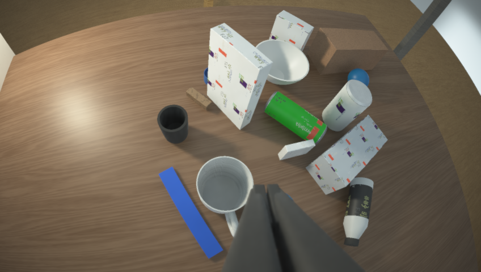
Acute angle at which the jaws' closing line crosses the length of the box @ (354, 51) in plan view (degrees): 18
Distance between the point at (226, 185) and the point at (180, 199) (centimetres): 9
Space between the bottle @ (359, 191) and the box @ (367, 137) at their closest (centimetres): 1
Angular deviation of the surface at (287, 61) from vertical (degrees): 38
